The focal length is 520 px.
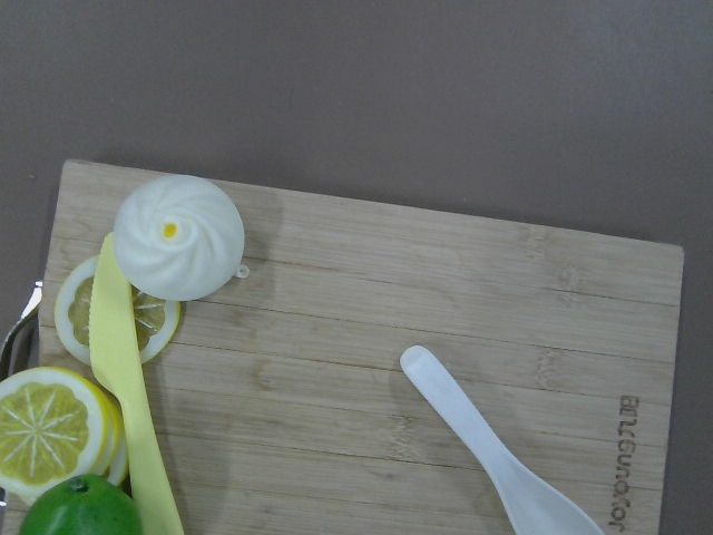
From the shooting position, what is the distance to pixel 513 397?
27.1cm

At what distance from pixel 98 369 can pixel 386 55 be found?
0.733 feet

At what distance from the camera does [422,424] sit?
0.876 ft

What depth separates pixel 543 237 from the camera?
0.914ft

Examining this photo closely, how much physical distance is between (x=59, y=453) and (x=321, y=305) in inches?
5.44

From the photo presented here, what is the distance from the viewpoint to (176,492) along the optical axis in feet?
0.837

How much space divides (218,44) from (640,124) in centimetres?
24.4

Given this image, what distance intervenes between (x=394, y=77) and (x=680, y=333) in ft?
0.709

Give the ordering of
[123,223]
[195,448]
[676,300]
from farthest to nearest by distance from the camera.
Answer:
[676,300] > [195,448] > [123,223]

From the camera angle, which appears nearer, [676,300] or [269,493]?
[269,493]

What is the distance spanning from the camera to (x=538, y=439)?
27.1 cm

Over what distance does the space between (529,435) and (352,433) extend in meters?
0.093

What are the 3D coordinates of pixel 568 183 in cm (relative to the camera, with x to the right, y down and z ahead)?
(12.0, -5.0, 29.5)

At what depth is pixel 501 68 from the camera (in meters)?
0.296

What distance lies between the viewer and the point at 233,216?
24.3cm

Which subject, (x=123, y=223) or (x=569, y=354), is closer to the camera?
(x=123, y=223)

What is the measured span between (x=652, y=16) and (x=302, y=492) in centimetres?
33.2

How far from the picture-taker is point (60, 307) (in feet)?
0.828

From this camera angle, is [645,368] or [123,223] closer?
[123,223]

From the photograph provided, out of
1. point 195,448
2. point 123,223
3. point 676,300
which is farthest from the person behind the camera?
point 676,300

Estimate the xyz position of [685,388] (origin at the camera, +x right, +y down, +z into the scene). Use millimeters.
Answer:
(184, 66, 289)

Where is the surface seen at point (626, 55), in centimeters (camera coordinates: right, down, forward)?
(15.7, -12.6, 30.1)

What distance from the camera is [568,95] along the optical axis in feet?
0.977
